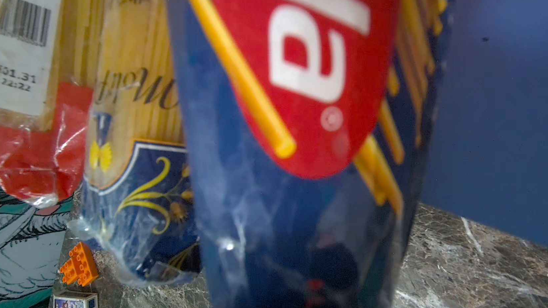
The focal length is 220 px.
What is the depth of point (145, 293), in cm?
33.7
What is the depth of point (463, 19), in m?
0.083
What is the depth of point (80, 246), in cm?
38.2
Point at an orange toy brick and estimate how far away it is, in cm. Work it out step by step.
Pixel: (79, 268)
Opposite edges: (71, 250), (83, 286)
Apparent size = √((83 - 71)² + (286 - 250)²) = 38 px
Actual size ≈ 6.0 cm
Distance from the camera = focal length × actual size / apparent size = 220 × 6.0 / 38 = 34.7 cm
